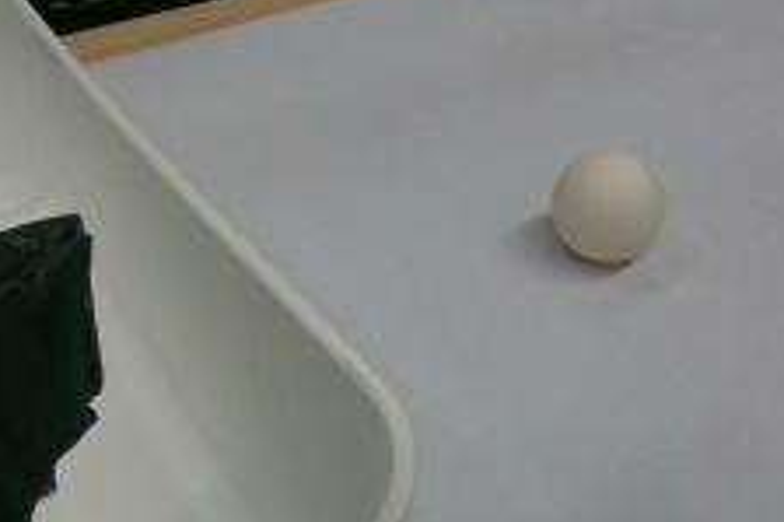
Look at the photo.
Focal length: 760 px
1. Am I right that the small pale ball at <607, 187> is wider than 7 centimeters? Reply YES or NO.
NO
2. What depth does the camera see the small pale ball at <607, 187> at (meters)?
0.259
